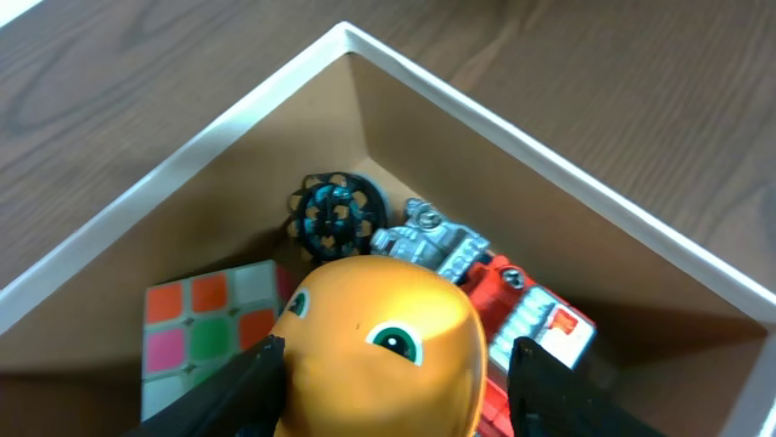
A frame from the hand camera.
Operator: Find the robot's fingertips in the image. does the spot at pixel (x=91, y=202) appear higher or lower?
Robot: The spot at pixel (x=91, y=202) is higher in the image.
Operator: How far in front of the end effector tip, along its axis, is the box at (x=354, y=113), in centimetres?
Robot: Approx. 14.3 cm.
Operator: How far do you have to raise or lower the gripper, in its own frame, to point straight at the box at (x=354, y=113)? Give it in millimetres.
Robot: Go 31 mm up.
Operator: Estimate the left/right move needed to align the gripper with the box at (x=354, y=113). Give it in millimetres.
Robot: Roughly 19 mm left.
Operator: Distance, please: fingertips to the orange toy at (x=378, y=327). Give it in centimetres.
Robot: 1.1 cm from the fingertips.
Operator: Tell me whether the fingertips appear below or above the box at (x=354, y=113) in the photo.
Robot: In the photo, the fingertips are below the box at (x=354, y=113).
